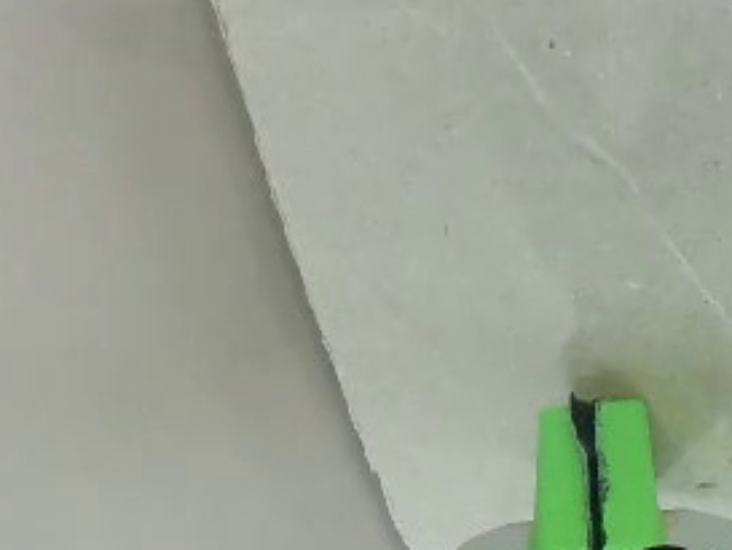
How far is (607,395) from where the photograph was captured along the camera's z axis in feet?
0.56

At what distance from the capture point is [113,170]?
20.7 cm

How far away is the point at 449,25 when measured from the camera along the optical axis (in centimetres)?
14.4

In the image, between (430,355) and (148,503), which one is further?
(148,503)

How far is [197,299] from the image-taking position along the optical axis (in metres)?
0.22

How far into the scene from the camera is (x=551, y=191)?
0.16m

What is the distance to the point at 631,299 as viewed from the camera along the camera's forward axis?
0.523 ft

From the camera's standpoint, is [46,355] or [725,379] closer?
[725,379]

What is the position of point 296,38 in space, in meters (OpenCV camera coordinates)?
(-0.012, -0.039, 0.157)

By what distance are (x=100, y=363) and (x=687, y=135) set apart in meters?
0.15

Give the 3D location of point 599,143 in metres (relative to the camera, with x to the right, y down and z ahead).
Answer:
(0.036, -0.020, 0.147)

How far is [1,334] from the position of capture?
0.23 meters

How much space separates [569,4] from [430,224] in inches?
1.93

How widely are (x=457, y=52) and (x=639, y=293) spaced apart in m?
0.05

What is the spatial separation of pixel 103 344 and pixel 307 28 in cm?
10.8

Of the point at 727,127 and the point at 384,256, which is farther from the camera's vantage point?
the point at 384,256

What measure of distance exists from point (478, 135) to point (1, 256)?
124mm

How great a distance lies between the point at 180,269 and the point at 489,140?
9.1cm

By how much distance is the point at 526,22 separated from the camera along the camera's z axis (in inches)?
5.48

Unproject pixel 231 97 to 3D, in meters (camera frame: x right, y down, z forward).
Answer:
(-0.028, -0.036, 0.198)

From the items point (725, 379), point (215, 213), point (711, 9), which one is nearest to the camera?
point (711, 9)

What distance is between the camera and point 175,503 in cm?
25.2

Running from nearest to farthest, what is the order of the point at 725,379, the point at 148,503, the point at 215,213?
the point at 725,379 < the point at 215,213 < the point at 148,503
